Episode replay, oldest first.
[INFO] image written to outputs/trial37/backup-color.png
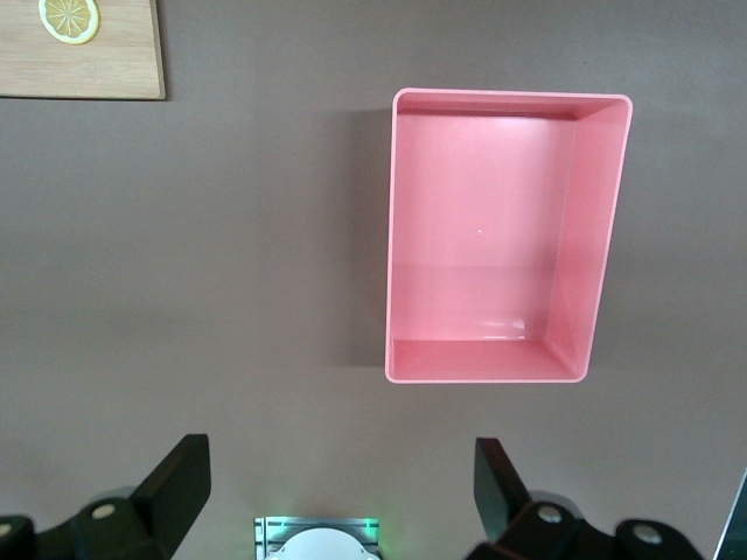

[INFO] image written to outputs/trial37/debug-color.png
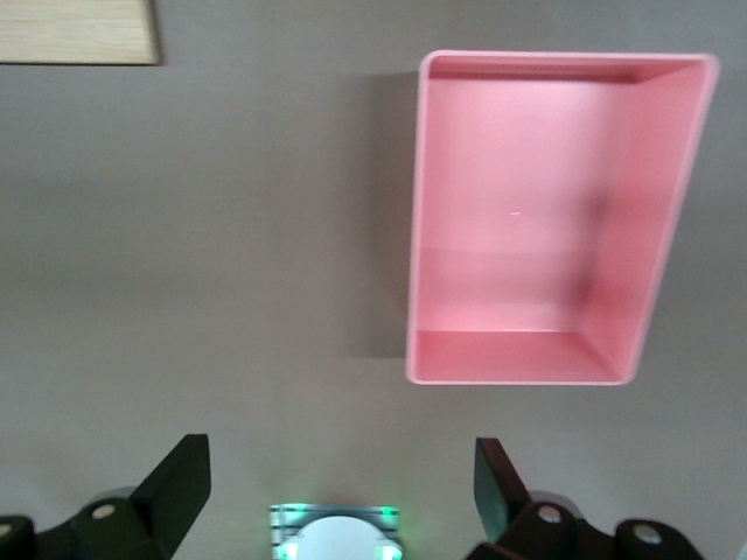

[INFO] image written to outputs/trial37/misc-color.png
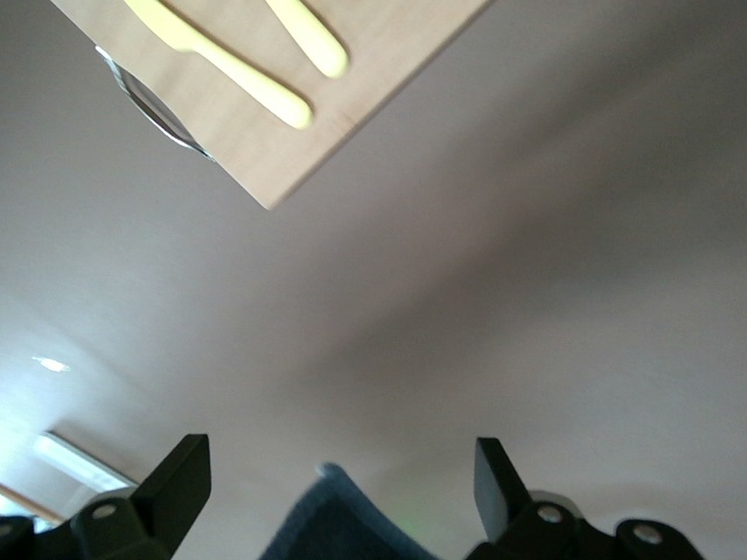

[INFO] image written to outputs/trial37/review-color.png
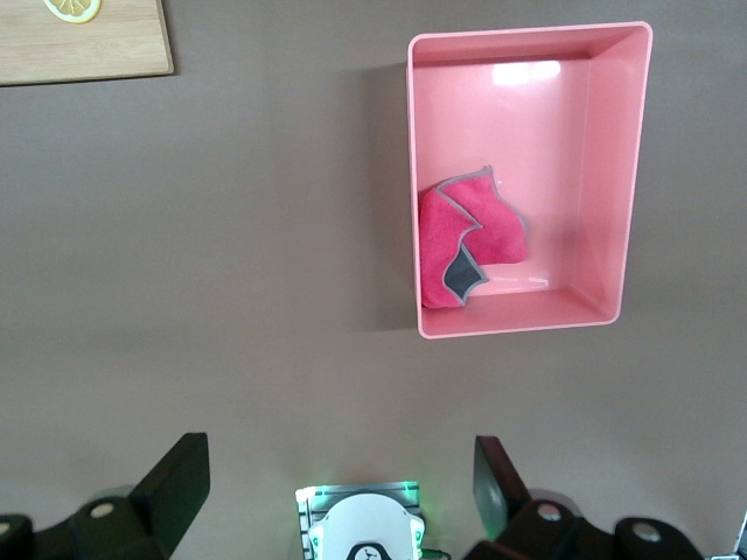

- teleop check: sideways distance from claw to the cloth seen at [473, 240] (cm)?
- Right: 13.7 centimeters.
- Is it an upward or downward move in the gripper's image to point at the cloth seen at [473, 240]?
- Up.
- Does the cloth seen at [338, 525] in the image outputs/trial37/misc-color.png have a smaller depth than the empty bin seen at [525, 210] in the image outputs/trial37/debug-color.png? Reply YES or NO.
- YES.
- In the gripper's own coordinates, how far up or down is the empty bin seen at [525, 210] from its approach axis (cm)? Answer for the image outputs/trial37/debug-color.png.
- Up: 10.0 centimeters.
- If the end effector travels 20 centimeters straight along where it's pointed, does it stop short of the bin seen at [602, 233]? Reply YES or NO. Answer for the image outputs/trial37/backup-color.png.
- YES.
